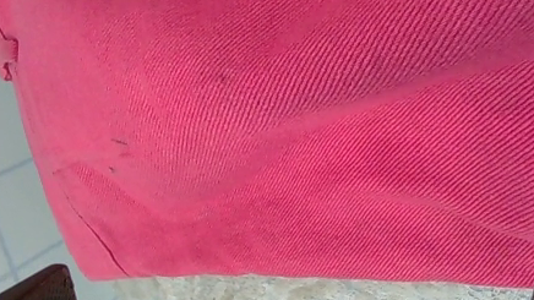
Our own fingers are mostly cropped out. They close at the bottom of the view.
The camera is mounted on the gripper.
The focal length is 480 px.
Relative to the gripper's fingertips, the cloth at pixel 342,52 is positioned 0.010 meters to the right, 0.032 meters up and 0.054 meters forward.
